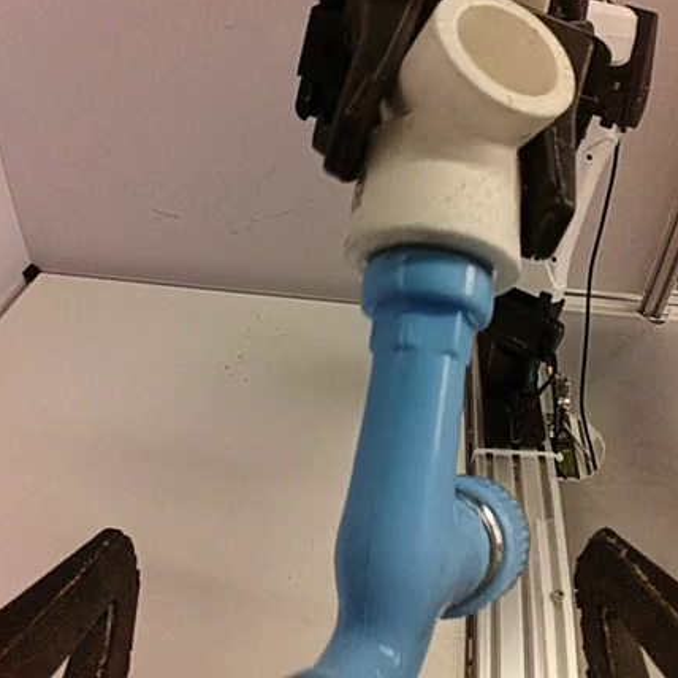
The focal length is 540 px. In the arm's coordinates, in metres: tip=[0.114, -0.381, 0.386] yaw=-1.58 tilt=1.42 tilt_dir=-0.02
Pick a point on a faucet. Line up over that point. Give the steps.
Faucet: at (417, 457)
Where the gripper would land: (365, 560)
Error right in the image ≈ 0.008 m
Error up in the image ≈ 0.007 m
Image right, in the arm's axes = (cos(yaw), sin(yaw)) = (cos(-1.58), sin(-1.58)) = (-0.009, -1.000)
Image up, in the arm's axes = (-sin(yaw), cos(yaw)) = (1.000, -0.009)
Move = error right · image right + error up · image up = 0.008 · (-0.009, -1.000) + 0.007 · (1.000, -0.009) = (0.007, -0.008) m
Goal = tip + move = (0.114, -0.381) + (0.007, -0.008) = (0.121, -0.389) m
Length of the move = √(0.007² + (-0.008)²) = 0.011 m
Lined up before moving (within 0.02 m)? 0.011 < 0.02, so yes
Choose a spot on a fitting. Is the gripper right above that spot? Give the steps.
Fitting: at (464, 140)
Where the gripper would land: (365, 560)
Error right in the image ≈ 0.017 m
Error up in the image ≈ 0.051 m
Image right, in the arm's axes = (cos(yaw), sin(yaw)) = (cos(-1.58), sin(-1.58)) = (-0.009, -1.000)
Image up, in the arm's axes = (-sin(yaw), cos(yaw)) = (1.000, -0.009)
Move = error right · image right + error up · image up = 0.017 · (-0.009, -1.000) + 0.051 · (1.000, -0.009) = (0.051, -0.017) m
Goal = tip + move = (0.114, -0.381) + (0.051, -0.017) = (0.165, -0.398) m
Length of the move = √(0.051² + (-0.017)²) = 0.054 m
Lined up (within 0.02 m)? 0.054 ≥ 0.02, so no
